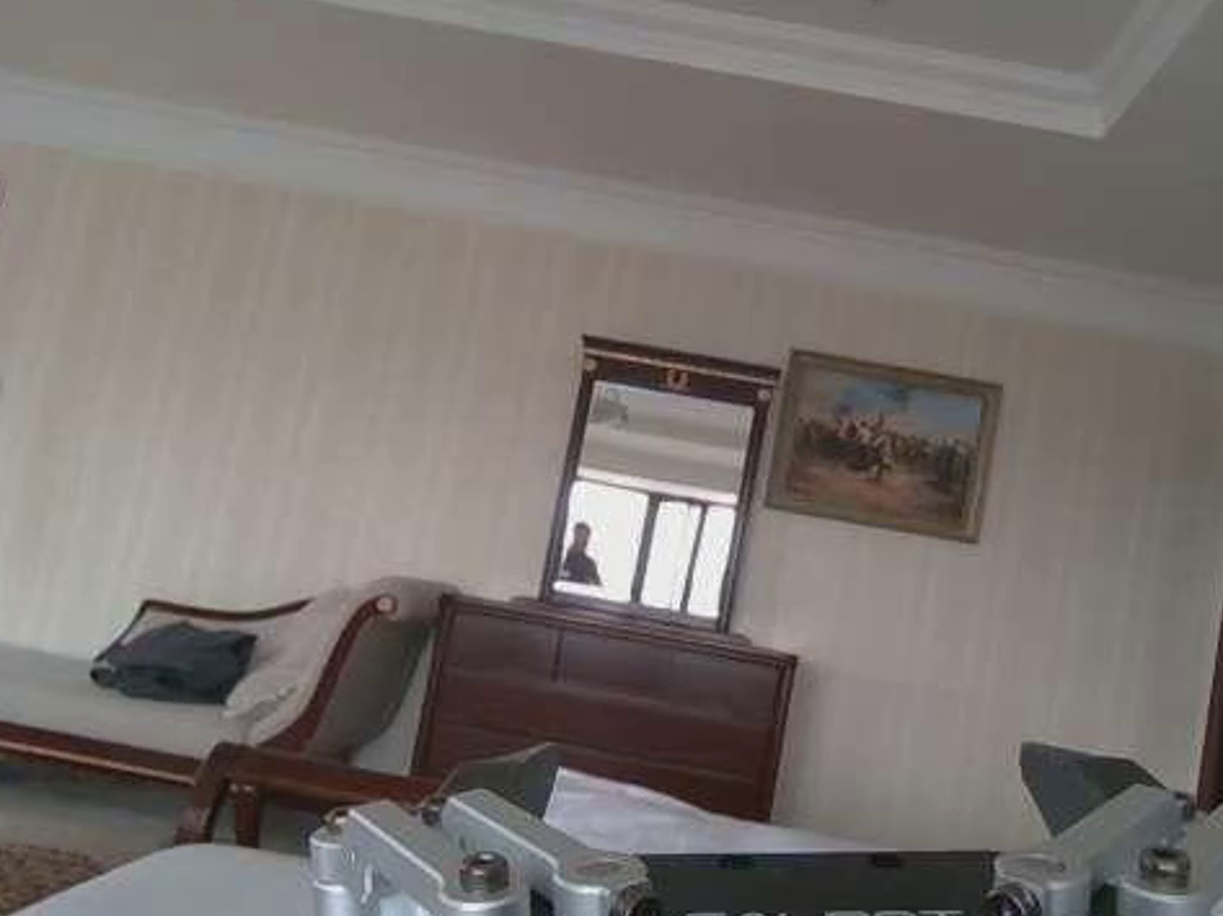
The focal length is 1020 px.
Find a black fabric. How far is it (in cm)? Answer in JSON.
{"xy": [182, 661], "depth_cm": 315.8}
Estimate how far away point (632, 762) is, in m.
3.234
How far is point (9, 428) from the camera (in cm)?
377.0
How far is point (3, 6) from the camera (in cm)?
328.1
